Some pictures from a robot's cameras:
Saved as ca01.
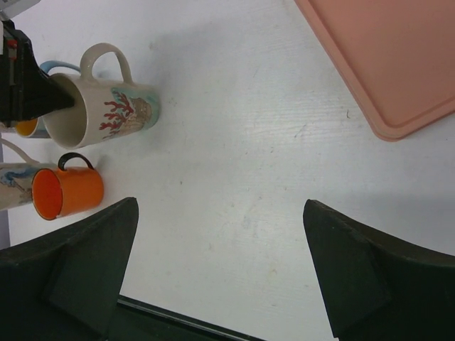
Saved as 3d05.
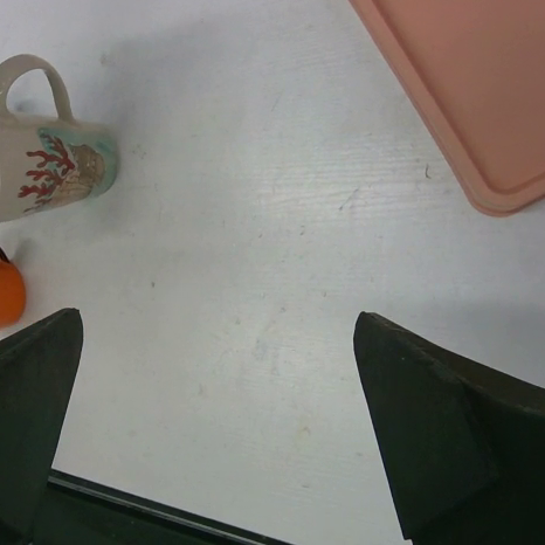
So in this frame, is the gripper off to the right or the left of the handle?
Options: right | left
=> right
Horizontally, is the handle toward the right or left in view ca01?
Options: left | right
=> left
